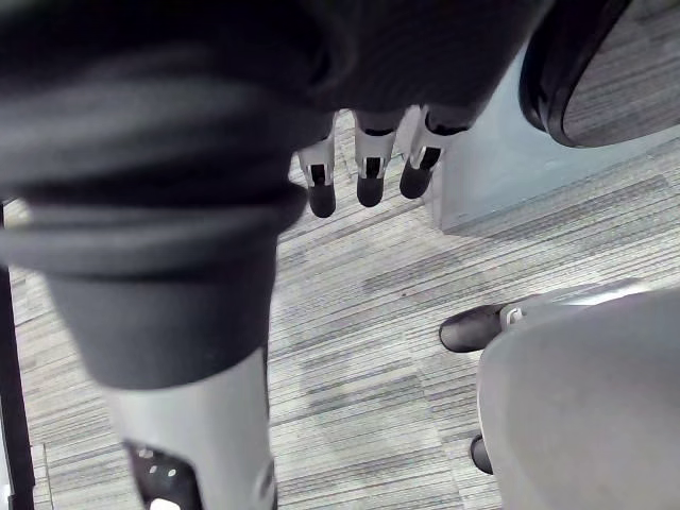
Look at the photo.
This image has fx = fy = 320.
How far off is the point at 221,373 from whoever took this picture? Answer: 7 cm
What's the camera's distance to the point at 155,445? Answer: 6 cm
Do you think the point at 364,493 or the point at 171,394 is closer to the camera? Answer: the point at 171,394
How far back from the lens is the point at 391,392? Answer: 64 cm
